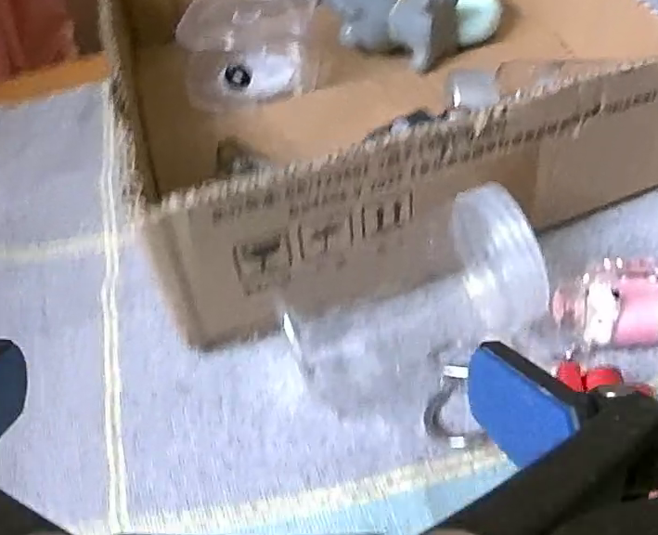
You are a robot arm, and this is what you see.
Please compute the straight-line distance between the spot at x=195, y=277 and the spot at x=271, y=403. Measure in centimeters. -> Around 5.3 cm
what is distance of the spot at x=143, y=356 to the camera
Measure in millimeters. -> Around 262 mm
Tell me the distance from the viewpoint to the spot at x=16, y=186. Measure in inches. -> Around 13.2 in
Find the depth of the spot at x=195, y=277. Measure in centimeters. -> Around 23.0 cm
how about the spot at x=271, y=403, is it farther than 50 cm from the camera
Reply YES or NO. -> NO
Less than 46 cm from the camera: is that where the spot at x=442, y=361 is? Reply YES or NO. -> YES
